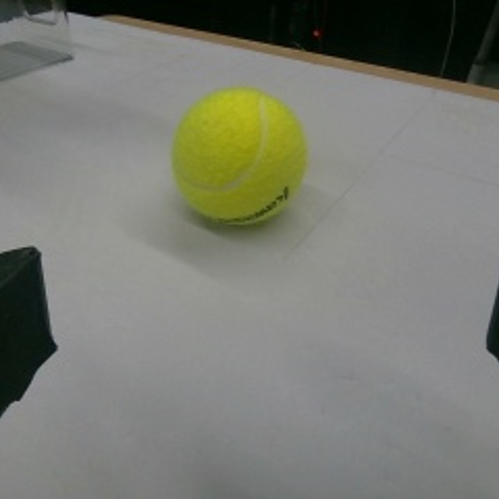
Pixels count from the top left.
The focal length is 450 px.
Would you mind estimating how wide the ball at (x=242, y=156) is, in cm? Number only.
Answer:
6.3
